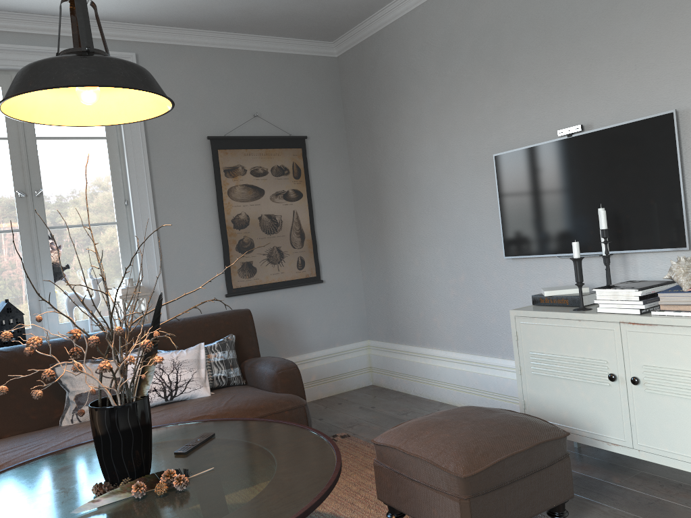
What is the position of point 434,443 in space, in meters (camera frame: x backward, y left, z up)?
(-2.11, -0.31, -0.66)

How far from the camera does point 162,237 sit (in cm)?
402

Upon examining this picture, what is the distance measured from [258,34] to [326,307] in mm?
2100

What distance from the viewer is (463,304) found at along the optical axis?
12.7 ft

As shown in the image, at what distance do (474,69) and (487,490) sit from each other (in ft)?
8.20

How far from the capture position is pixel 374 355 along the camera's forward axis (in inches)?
187

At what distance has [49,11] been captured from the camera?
3578mm

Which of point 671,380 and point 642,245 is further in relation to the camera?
point 642,245

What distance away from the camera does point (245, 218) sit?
169 inches

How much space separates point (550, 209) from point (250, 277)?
7.06ft

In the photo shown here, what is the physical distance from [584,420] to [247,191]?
273 cm

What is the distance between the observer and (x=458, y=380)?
393 cm

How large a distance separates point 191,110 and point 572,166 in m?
2.55

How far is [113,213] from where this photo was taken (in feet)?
12.8

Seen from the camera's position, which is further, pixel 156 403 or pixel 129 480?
pixel 156 403

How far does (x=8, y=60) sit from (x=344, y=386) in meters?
3.17

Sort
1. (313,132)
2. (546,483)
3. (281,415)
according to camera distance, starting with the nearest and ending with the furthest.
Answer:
(546,483) < (281,415) < (313,132)

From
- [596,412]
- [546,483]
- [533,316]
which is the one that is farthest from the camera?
[533,316]

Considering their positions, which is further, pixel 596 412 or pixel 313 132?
pixel 313 132

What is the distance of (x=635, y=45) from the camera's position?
2724 millimetres

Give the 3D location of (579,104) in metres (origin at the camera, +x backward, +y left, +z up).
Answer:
(-3.00, -1.17, 0.75)

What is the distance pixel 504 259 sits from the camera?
3.53 metres

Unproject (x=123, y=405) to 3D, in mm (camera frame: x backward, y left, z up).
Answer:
(-1795, 665, -452)
